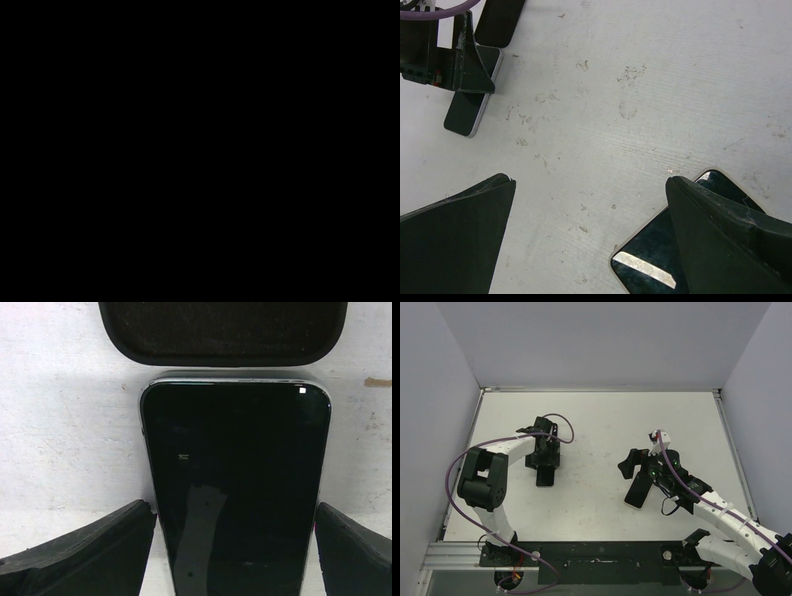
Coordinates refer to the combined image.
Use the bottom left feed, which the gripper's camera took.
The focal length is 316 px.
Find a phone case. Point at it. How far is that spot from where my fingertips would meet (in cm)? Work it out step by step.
Where the fingertips would meet: at (231, 507), depth ≈ 14.9 cm
Phone case: at (222, 326), depth ≈ 10.3 cm
Forward = object depth - fingertip depth = 10.3 - 14.9 = -4.6 cm
Right of the fingertips ≈ -0.1 cm
Down from the fingertips ≈ -6.5 cm
Distance = √(forward² + right² + down²) = √((-4.6)² + (-0.1)² + (-6.5)²) = 8.0 cm
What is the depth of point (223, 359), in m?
0.11
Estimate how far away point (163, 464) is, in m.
0.13
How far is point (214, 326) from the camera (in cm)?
10.4
